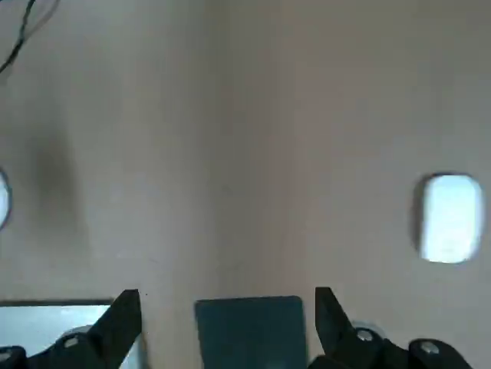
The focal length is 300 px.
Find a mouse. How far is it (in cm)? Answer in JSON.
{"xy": [449, 217], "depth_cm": 36.3}
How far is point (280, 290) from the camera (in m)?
0.421
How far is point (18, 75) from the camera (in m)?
0.443
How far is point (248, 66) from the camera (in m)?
0.387
